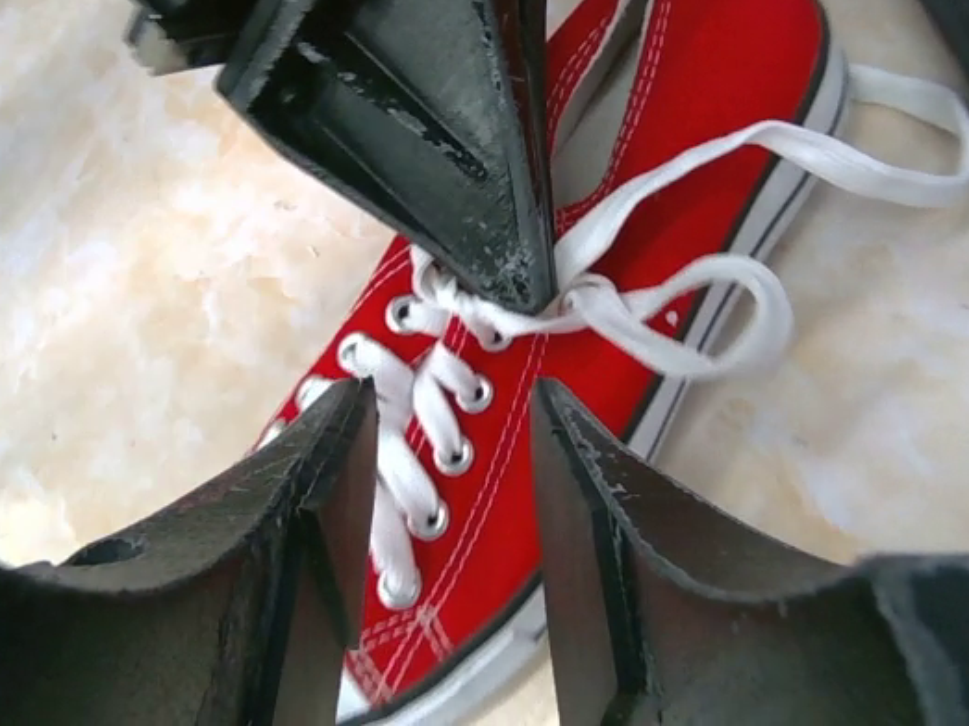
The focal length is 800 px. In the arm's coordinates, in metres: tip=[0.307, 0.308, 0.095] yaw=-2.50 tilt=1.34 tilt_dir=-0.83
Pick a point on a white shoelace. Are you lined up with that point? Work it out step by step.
White shoelace: pixel (432, 391)
Spot straight below the gripper: (517, 449)
Offset right in the image ≈ -0.018 m
Offset up in the image ≈ 0.015 m
Image right, in the arm's axes = (cos(yaw), sin(yaw)) = (cos(-2.50), sin(-2.50)) = (-0.801, -0.598)
Image up, in the arm's axes = (-sin(yaw), cos(yaw)) = (0.598, -0.801)
Move = offset right · image right + offset up · image up = -0.018 · (-0.801, -0.598) + 0.015 · (0.598, -0.801) = (0.023, -0.001) m
Goal = tip + move = (0.307, 0.308) + (0.023, -0.001) = (0.330, 0.307) m
Distance to move = √(0.023² + (-0.001)²) = 0.023 m
Lined up (within 0.02 m)? 0.023 ≥ 0.02, so no
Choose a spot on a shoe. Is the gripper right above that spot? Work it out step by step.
Shoe: pixel (706, 86)
Spot straight below the gripper: (517, 449)
Offset right in the image ≈ 0.053 m
Offset up in the image ≈ 0.076 m
Image right, in the arm's axes = (cos(yaw), sin(yaw)) = (cos(-2.50), sin(-2.50)) = (-0.801, -0.598)
Image up, in the arm's axes = (-sin(yaw), cos(yaw)) = (0.598, -0.801)
Move = offset right · image right + offset up · image up = 0.053 · (-0.801, -0.598) + 0.076 · (0.598, -0.801) = (0.003, -0.093) m
Goal = tip + move = (0.307, 0.308) + (0.003, -0.093) = (0.310, 0.215) m
Distance to move = √(0.003² + (-0.093)²) = 0.093 m
Lined up (within 0.02 m)? 0.093 ≥ 0.02, so no
